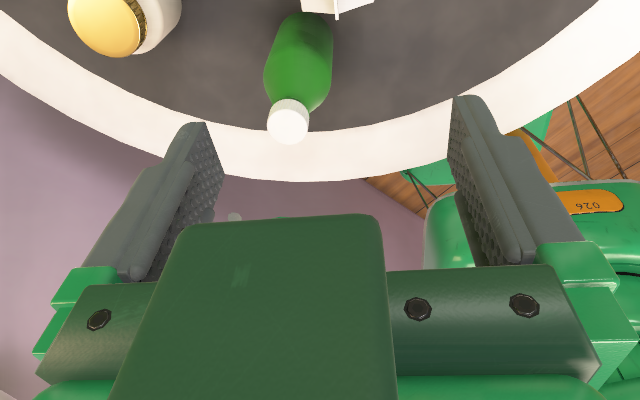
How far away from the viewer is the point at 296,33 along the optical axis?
0.339 meters

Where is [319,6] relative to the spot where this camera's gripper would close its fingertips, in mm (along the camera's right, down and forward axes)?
(-4, -116, 124)

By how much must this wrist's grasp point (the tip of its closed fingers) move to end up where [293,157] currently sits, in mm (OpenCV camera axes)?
(-39, -32, 358)

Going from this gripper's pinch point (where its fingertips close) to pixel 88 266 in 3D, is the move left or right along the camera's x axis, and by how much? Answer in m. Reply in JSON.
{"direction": "left", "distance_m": 0.064}

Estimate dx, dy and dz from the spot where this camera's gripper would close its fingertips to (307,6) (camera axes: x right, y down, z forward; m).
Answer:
(-0.013, -0.120, 0.130)

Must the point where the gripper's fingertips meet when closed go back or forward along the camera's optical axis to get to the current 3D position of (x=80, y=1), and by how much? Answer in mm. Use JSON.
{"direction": "forward", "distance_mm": 155}

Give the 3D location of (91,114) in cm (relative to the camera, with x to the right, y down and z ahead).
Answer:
(-28.8, -10.8, 48.5)

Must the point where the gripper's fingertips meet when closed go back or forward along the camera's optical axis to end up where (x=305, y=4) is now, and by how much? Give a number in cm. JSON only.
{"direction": "forward", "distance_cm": 13.1}

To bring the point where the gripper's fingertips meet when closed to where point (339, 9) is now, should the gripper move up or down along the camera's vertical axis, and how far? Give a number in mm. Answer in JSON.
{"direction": "up", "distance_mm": 111}

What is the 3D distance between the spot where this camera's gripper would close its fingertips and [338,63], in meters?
0.293

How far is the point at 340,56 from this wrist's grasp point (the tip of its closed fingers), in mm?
291

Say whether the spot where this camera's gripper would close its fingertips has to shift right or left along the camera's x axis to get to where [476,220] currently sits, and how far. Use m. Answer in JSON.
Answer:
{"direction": "right", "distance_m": 0.046}

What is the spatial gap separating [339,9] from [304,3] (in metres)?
0.031

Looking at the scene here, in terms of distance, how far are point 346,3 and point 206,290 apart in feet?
0.897

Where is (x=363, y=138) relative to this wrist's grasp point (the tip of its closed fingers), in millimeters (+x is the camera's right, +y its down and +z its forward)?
(52, -54, 334)

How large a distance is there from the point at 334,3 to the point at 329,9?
0.019 m

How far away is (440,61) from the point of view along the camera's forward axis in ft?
1.359

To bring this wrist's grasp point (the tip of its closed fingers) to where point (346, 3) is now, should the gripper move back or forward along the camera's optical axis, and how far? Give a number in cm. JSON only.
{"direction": "forward", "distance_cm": 11.8}

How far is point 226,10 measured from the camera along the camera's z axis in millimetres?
390

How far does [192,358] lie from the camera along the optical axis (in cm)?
4.3
